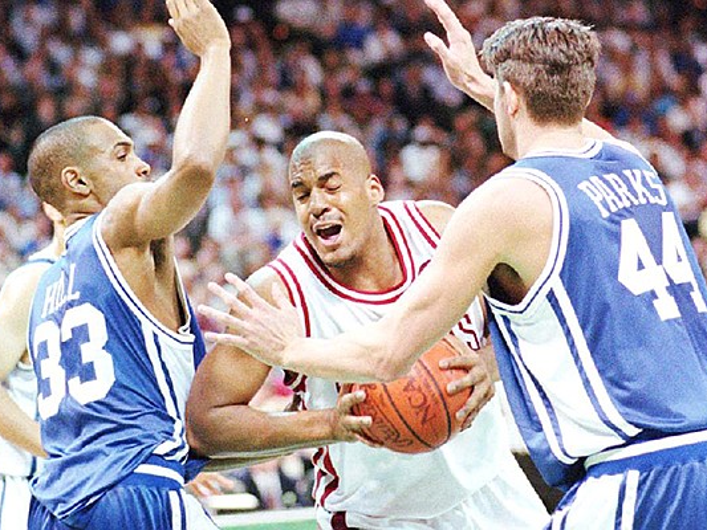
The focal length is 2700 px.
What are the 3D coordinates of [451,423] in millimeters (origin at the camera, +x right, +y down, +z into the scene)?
(305, 492, 8369)

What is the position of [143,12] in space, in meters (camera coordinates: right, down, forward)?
(-2.46, -2.97, 31.68)

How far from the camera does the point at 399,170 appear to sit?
93.4 ft

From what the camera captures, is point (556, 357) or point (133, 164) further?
point (133, 164)

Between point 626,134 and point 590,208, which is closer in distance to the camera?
point 590,208

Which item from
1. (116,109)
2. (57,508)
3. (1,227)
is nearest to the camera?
(57,508)

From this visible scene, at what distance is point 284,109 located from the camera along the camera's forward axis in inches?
1183

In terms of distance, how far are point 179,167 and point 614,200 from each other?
1.50 metres

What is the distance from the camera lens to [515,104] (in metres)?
7.87

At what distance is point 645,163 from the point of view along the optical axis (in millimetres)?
7915

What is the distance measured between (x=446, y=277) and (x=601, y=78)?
25.3m

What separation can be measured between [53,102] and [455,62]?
716 inches

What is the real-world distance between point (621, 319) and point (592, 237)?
24 cm

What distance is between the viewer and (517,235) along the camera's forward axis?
733 centimetres

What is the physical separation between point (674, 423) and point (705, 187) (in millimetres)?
21523

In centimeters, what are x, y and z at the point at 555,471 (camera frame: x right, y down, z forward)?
(57, 59, 768)

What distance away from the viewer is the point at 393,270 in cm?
973

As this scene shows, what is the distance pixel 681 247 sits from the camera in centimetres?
765

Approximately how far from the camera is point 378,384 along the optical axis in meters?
8.43

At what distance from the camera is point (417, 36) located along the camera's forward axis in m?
33.1

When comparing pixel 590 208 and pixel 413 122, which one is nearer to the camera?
pixel 590 208

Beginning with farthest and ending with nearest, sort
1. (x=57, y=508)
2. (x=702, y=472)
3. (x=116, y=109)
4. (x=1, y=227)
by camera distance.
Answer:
(x=116, y=109), (x=1, y=227), (x=57, y=508), (x=702, y=472)

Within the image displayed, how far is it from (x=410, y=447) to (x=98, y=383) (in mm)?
1115
